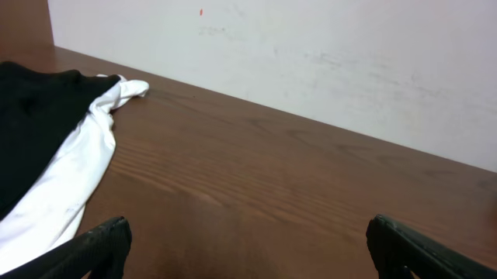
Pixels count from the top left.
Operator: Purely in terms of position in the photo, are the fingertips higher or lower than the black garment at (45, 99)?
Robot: Lower.
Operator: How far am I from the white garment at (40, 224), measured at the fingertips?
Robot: 0.25 metres.
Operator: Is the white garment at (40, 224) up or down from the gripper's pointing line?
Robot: Down.
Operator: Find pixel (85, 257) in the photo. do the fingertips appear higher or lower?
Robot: Higher.
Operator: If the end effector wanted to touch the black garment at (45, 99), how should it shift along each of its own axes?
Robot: 0.31 metres to the left; 0.04 metres down; 0.30 metres forward.
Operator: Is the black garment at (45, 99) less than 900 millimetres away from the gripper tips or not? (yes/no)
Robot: Yes.
